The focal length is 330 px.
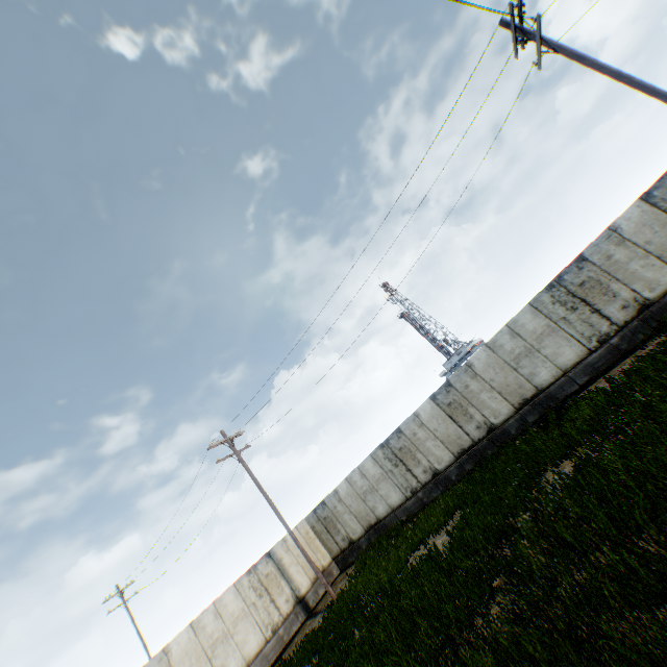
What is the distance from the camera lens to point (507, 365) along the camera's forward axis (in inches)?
570

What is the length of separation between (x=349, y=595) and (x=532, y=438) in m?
9.52

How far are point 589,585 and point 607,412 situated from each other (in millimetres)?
5689

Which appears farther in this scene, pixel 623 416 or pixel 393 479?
pixel 393 479

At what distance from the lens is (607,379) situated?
11.2 metres

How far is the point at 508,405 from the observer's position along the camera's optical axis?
14.6m

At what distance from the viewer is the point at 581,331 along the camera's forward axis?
42.7ft

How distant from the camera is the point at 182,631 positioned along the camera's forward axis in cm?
1416

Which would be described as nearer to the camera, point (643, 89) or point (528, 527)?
point (528, 527)

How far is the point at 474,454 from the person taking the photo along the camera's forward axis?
50.8ft

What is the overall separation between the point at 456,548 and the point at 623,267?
1142cm

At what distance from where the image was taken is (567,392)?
13375mm

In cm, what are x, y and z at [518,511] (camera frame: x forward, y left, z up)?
(793, -440, -422)

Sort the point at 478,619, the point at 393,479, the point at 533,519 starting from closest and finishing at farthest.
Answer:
1. the point at 478,619
2. the point at 533,519
3. the point at 393,479

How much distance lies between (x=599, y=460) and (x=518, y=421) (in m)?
7.52

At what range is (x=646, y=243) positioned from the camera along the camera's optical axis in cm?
1180

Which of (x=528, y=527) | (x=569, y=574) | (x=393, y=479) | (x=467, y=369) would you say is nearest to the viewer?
(x=569, y=574)

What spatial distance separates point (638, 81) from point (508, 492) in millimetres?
11489

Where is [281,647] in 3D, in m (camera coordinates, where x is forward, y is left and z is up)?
(15.66, 2.42, -14.75)

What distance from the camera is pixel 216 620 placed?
1505 cm

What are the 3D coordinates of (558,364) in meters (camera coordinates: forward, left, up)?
(13.50, -9.09, -1.24)

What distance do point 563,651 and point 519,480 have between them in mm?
5744
